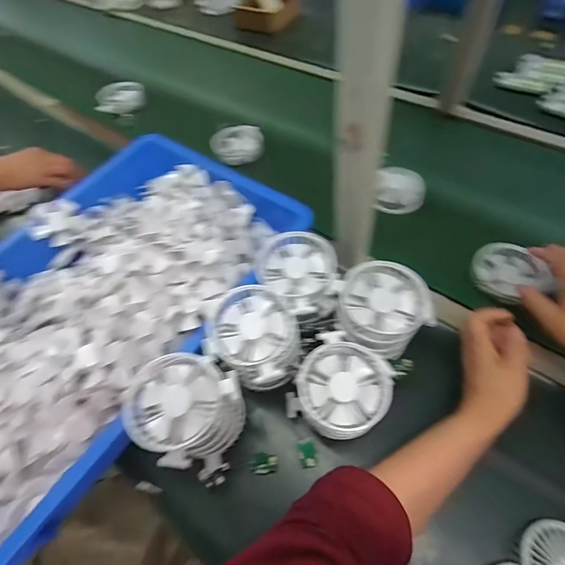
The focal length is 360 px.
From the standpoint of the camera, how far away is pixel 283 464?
44.2cm

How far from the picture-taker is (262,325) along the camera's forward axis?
15.57 inches

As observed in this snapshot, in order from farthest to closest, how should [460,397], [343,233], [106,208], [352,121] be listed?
1. [106,208]
2. [343,233]
3. [460,397]
4. [352,121]

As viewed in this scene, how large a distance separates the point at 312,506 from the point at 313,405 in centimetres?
8.9

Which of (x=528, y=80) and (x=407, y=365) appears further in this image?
(x=528, y=80)

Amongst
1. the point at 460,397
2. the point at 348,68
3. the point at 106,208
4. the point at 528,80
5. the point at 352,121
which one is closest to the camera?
the point at 348,68

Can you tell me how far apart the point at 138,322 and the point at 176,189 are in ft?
0.86

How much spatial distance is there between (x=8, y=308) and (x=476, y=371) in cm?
65.7

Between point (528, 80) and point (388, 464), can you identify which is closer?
point (388, 464)

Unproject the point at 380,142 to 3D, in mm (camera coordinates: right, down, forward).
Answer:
(108, -155, 394)

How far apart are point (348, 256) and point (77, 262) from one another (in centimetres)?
43.7

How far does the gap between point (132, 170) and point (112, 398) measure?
41.5 centimetres

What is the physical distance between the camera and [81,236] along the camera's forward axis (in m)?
0.58

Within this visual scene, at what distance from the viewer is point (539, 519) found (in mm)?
368

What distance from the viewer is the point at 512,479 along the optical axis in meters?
0.40

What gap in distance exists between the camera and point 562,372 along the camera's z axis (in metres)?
0.45

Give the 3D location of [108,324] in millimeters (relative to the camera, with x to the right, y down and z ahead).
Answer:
(-218, 53, 446)

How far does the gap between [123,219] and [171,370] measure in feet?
1.09

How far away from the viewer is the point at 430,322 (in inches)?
15.48

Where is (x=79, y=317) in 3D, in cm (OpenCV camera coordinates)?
(-27.3, 4.7, 47.9)

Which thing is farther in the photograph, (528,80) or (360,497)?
(528,80)

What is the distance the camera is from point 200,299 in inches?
18.29

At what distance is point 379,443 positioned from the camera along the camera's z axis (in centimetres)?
43.7
